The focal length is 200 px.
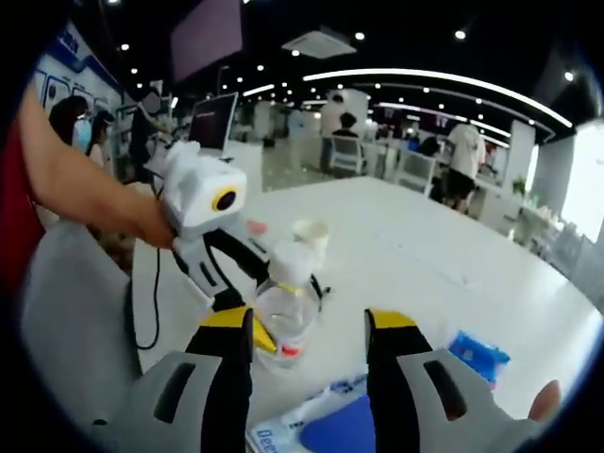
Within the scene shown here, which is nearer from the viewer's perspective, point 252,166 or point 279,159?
point 252,166

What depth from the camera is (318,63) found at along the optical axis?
3.666 meters

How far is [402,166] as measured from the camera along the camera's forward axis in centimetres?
225.5

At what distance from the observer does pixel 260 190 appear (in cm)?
218.9

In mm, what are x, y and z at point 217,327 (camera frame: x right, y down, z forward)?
(-41, 48, 76)

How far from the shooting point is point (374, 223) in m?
0.595

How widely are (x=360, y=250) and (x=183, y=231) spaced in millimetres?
393

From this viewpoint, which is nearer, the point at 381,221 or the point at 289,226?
the point at 289,226

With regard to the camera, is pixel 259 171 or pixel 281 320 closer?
pixel 281 320

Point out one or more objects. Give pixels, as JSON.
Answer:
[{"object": "blue-and-white wrapper", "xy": [330, 425]}]

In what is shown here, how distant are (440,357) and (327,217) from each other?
561 millimetres

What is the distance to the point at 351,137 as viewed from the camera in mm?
2602

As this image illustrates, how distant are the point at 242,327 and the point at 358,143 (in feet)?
9.467

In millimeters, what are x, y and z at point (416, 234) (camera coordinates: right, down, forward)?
(338, 36, 548)

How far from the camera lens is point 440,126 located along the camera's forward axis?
7.325 ft

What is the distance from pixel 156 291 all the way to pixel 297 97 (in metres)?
5.436

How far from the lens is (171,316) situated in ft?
0.785

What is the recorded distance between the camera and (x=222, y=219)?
0.179m
